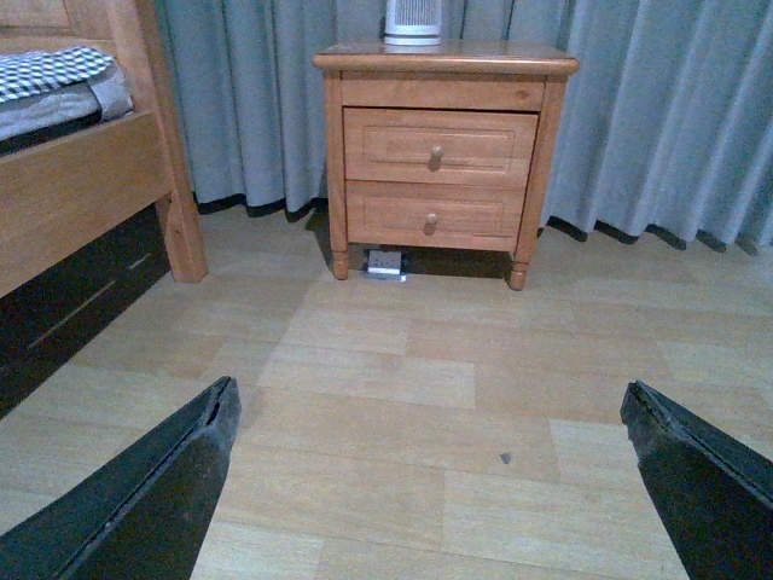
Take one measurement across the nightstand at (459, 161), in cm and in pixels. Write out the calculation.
Physical size ≈ 42.8 cm
Edges: (328, 154), (548, 167)
Size in the image = √((548 − 328)² + (167 − 154)²) = 220 px
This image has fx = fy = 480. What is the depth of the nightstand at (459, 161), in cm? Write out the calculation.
Distance = focal length × physical size / size in the image = 480 × 42.8 / 220 = 93.4 cm
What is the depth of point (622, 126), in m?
1.159
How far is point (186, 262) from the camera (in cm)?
109.5
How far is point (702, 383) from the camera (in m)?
0.852
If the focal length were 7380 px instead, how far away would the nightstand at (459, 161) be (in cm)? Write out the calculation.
Distance = focal length × physical size / size in the image = 7380 × 42.8 / 220 = 1435.7 cm
